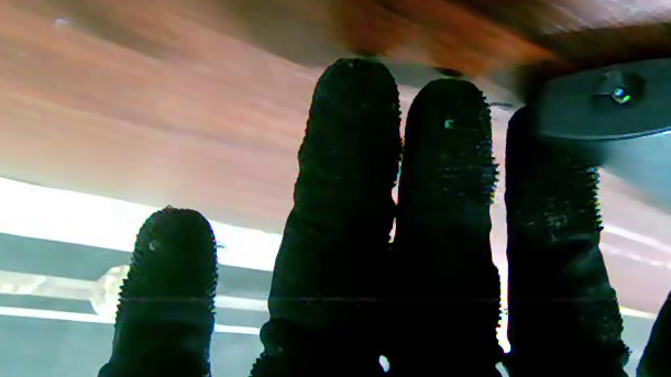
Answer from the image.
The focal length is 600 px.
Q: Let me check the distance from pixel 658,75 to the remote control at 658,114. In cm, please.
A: 0.6 centimetres.
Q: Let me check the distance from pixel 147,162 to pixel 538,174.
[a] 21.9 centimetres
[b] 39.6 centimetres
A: [a]
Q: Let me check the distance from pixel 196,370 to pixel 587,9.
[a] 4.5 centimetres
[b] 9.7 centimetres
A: [b]
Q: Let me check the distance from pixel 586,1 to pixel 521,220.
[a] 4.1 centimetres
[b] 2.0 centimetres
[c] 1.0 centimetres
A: [a]
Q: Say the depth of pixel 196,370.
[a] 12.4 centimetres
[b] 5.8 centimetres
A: [a]
